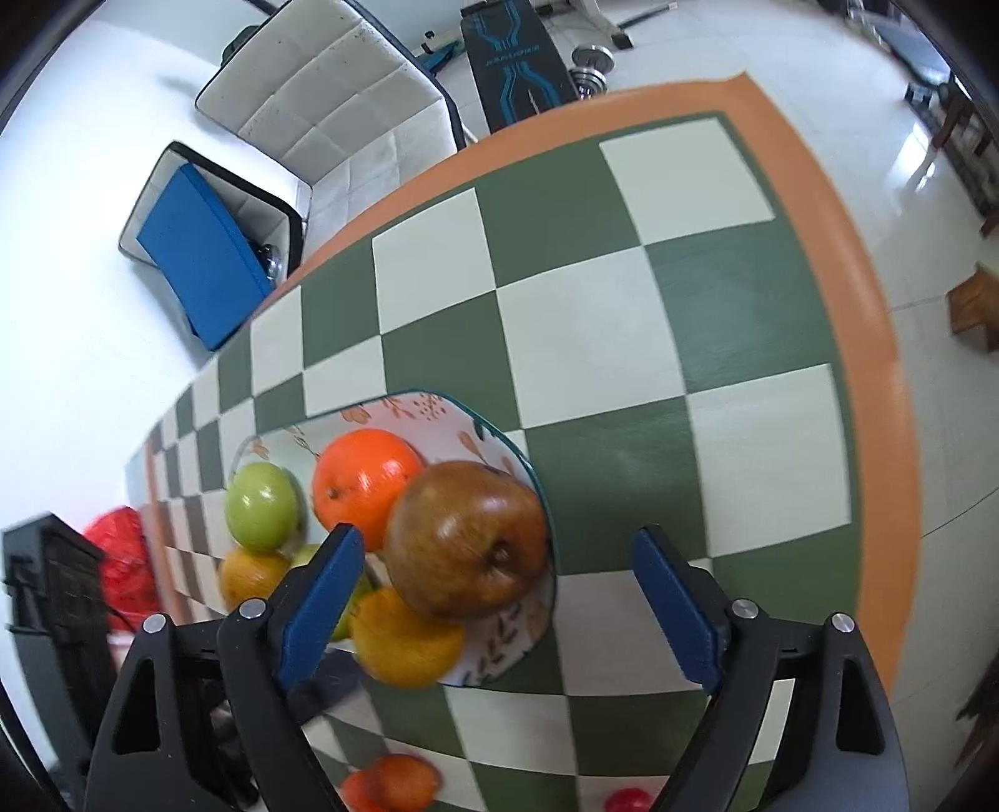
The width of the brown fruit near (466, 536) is 6.2cm.
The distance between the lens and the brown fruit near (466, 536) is 12.6cm.
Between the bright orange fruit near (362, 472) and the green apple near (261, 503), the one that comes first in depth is the bright orange fruit.
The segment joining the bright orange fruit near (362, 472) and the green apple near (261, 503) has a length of 10.5cm.
